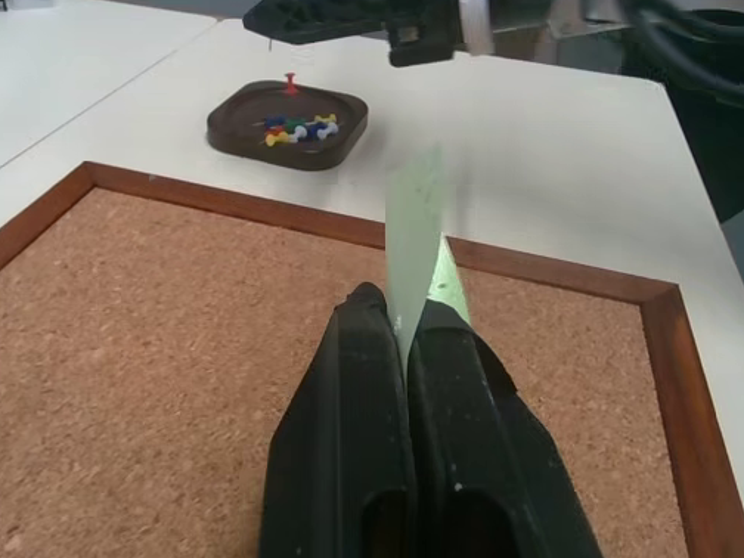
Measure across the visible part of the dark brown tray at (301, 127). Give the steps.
Actual size ≈ 9.3 cm
Edges: (214, 110), (358, 138)
Apparent size = √((358 - 214)² + (138 - 110)²) = 147 px
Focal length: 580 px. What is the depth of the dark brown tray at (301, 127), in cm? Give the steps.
Depth = focal length × actual size / apparent size = 580 × 9.3 / 147 = 36.7 cm
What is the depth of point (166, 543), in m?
0.153
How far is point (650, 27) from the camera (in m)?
0.219
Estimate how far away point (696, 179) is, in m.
0.359
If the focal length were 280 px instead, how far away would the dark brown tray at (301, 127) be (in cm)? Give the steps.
Depth = focal length × actual size / apparent size = 280 × 9.3 / 147 = 17.7 cm
